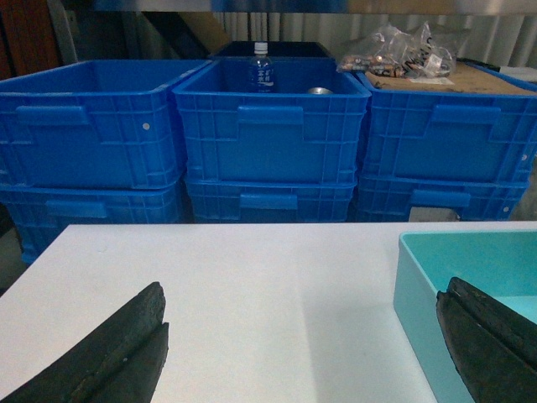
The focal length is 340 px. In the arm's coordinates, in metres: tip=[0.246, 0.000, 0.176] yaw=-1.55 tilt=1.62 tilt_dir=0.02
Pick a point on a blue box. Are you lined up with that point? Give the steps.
Blue box: pixel (419, 278)
Going straight down, the gripper lands: below the picture
Offset right in the picture ≈ 0.133 m
Offset up in the picture ≈ 0.183 m
Picture right, in the arm's axes = (cos(yaw), sin(yaw)) = (cos(-1.55), sin(-1.55)) = (0.021, -1.000)
Picture up, in the arm's axes = (-sin(yaw), cos(yaw)) = (1.000, 0.021)
Move = offset right · picture right + offset up · picture up = 0.133 · (0.021, -1.000) + 0.183 · (1.000, 0.021) = (0.186, -0.129) m
Goal = tip + move = (0.246, 0.000) + (0.186, -0.129) = (0.432, -0.129) m
Length of the move = √(0.186² + (-0.129)²) = 0.226 m
Lined up (within 0.02 m)? 0.226 ≥ 0.02, so no
